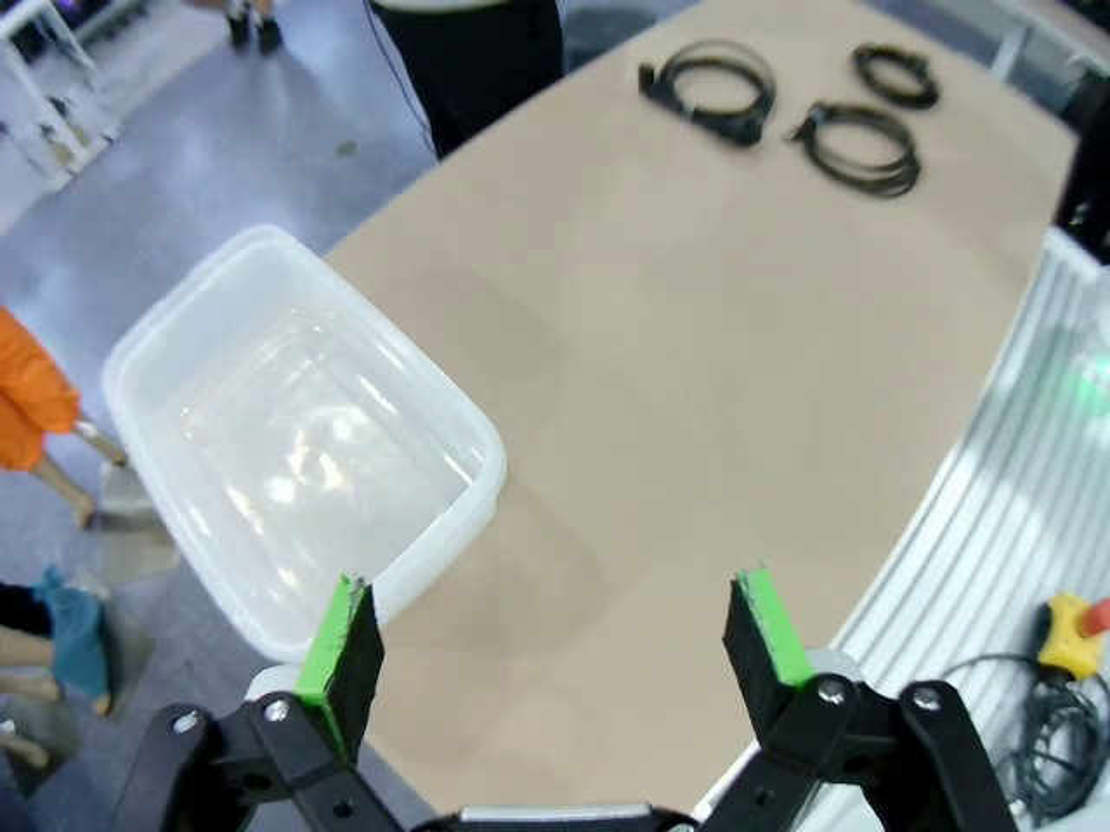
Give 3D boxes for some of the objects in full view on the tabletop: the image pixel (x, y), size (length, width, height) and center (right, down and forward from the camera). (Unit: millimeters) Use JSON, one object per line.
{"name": "clear plastic container", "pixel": [287, 435], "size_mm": [338, 219, 113], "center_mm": [-207, 16, 468]}

